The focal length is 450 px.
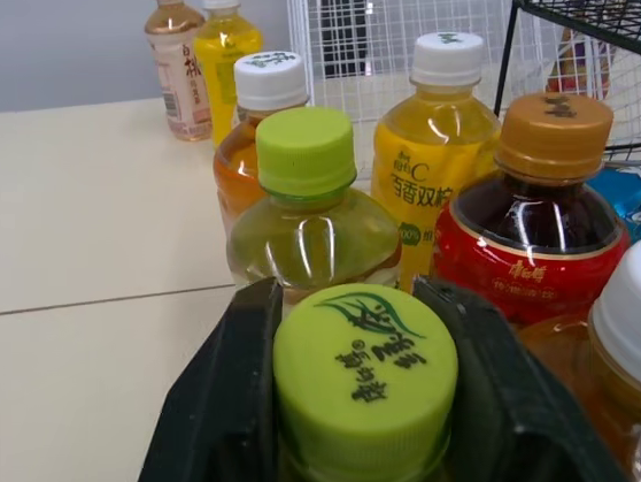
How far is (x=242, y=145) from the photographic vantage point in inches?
7.79

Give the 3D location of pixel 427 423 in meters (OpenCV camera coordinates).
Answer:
(0.015, 0.026, 0.064)

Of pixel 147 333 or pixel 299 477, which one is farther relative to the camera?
pixel 147 333

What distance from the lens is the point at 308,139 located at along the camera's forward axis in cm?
12.3

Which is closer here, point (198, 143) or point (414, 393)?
point (414, 393)

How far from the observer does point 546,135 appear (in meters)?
0.12

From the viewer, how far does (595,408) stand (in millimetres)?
91

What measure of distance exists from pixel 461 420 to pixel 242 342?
3.6cm

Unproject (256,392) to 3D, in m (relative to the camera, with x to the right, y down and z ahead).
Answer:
(-0.009, 0.020, 0.060)

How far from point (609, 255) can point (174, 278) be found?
266 millimetres

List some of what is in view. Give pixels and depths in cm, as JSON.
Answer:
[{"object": "green-capped bottle", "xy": [362, 375], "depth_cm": 6.8}]

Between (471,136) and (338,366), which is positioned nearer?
(338,366)

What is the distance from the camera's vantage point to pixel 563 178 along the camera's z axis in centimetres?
13.0

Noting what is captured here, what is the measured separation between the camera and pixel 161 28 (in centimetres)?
43.3

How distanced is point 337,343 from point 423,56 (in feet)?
0.51

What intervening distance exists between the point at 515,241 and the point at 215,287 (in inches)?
8.67

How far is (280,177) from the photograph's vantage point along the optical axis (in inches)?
4.98

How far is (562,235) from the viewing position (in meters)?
0.13
